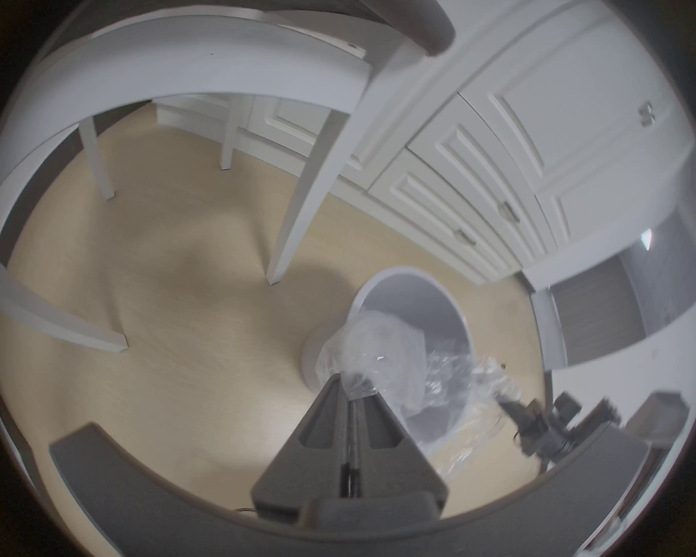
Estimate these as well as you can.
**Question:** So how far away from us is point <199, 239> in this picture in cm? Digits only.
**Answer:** 34

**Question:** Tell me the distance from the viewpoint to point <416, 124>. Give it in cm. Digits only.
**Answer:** 35

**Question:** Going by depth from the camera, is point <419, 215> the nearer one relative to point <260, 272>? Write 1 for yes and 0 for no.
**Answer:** 0

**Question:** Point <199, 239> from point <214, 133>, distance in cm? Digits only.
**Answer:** 39

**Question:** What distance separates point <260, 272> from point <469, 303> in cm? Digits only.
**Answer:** 85

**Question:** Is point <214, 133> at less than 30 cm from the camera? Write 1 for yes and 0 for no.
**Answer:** 0

